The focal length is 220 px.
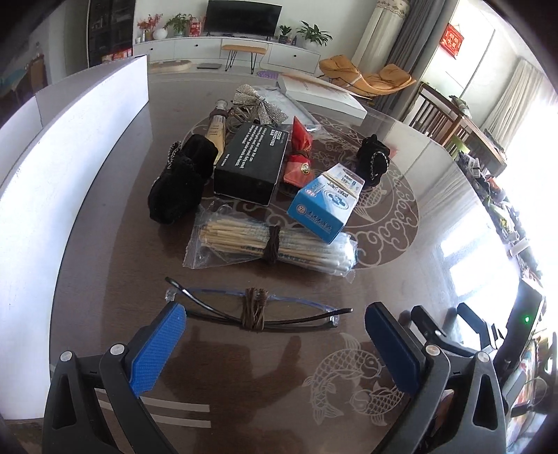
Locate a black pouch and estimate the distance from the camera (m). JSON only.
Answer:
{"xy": [181, 181], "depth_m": 0.156}

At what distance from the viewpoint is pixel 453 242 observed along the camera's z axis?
10.98 inches

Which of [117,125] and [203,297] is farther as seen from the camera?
[117,125]

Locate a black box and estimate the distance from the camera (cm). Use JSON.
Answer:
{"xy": [251, 162], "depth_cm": 19.3}

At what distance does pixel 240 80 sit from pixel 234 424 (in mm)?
598

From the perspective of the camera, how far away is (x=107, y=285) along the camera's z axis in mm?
138

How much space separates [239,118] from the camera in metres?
0.26

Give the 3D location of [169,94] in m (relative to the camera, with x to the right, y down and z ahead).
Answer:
(-0.209, -0.298, 0.319)

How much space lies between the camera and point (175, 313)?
101 millimetres

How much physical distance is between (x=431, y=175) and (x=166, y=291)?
550 mm

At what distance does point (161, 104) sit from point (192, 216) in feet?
0.92

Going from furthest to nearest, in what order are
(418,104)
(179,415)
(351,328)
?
1. (418,104)
2. (351,328)
3. (179,415)

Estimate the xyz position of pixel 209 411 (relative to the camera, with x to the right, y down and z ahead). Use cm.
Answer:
(-4.5, 11.9, 11.2)

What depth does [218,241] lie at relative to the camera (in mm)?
160

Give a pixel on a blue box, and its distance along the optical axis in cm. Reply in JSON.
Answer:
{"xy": [326, 202], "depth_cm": 15.3}

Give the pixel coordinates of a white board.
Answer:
(69, 150)

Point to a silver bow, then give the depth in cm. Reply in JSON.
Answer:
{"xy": [257, 101], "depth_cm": 24.5}

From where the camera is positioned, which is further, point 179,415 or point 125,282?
point 125,282

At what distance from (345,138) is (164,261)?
13.80 inches

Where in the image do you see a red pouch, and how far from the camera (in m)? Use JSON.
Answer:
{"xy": [298, 153], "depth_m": 0.239}

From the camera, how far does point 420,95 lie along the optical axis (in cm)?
152.8

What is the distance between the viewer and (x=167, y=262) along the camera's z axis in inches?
6.40

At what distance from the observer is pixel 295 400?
130 millimetres
